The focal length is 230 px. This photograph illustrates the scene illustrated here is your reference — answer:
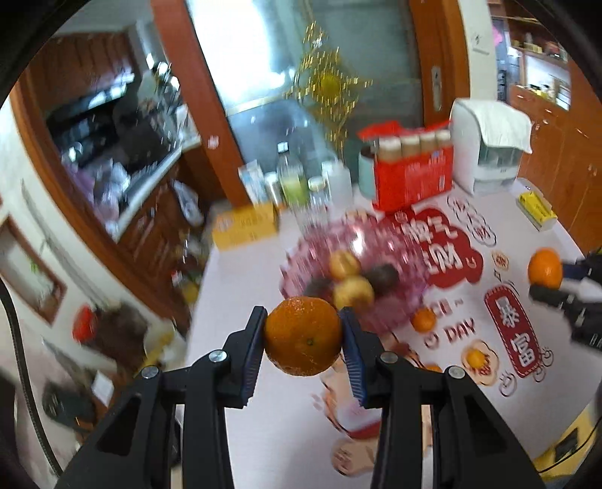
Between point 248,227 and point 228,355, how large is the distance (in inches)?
21.80

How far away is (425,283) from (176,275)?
1.459 meters

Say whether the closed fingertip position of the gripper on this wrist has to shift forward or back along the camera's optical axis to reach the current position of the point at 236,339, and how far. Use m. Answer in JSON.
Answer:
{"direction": "back", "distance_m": 0.043}

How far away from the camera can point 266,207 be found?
25.62 inches

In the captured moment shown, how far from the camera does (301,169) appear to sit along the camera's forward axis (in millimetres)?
611

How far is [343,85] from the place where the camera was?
512mm

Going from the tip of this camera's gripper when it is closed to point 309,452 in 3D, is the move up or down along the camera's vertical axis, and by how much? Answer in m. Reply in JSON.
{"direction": "down", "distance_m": 0.279}

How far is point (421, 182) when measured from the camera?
21.34 inches

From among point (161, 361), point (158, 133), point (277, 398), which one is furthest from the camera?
point (158, 133)

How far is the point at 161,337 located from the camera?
1190 mm

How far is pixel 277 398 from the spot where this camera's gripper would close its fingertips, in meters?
0.307

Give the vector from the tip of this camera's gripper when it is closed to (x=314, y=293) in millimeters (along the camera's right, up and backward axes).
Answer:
(27, -33, -276)

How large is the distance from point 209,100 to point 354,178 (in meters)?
0.512

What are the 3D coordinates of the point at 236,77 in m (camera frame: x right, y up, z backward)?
(-0.172, 0.488, -0.481)

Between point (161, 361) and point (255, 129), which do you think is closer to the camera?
point (255, 129)

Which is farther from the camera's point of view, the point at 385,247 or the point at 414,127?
the point at 414,127

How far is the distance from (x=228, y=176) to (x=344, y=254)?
0.450m

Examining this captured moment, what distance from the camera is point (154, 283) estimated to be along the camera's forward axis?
3.849 ft

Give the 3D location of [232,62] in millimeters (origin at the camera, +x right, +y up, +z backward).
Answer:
(-182, 522, -445)

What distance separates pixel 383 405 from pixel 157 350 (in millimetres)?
1474

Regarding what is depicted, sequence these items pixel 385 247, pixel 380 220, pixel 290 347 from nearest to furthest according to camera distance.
pixel 290 347 → pixel 385 247 → pixel 380 220

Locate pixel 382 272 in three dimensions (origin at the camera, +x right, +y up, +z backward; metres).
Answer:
(0.152, -0.031, -0.406)

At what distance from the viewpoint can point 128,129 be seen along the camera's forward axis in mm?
1429

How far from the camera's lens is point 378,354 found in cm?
7.7

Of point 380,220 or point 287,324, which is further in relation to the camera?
point 380,220

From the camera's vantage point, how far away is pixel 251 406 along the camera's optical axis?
0.342m

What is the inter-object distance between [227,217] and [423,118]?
70.9cm
